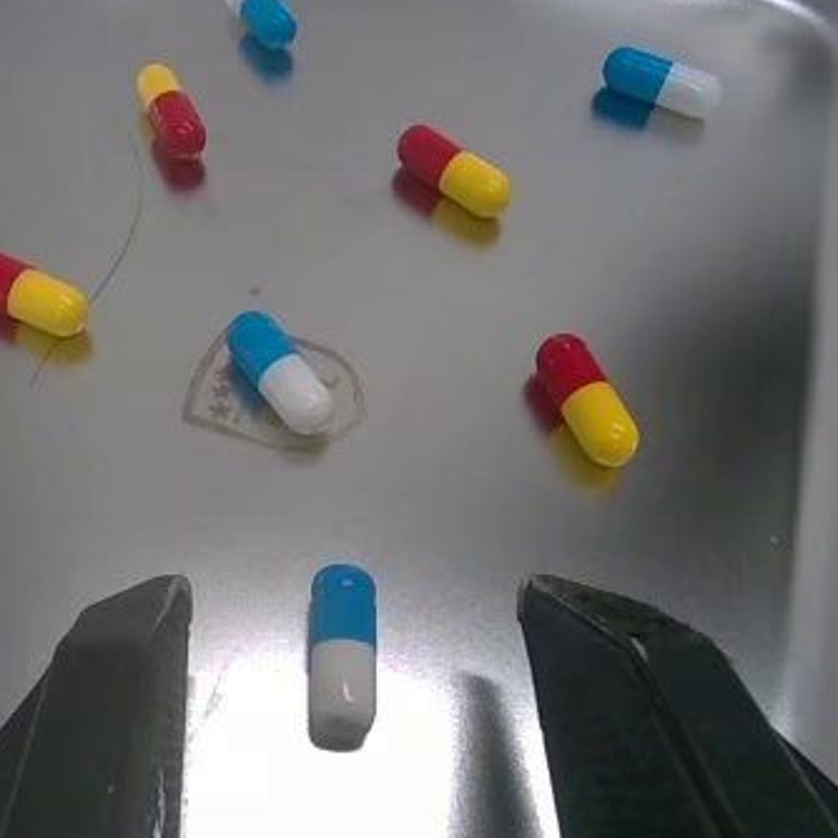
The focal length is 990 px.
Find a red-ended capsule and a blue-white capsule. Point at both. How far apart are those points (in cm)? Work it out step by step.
Red-ended capsule: at (171, 111), depth ≈ 15.5 cm
Blue-white capsule: at (638, 74), depth ≈ 16.8 cm
Offset in the image plane ≈ 7.9 cm
Depth offset = 16.8 − 15.5 = 1.3 cm
Straight-line distance = √(offset in the image plane² + depth offset²) = √(7.9² + 1.3²) = 8.0 cm
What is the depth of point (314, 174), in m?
0.160
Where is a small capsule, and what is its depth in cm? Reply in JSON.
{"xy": [264, 355], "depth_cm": 13.1}
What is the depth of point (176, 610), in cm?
9.8
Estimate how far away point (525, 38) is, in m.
0.181
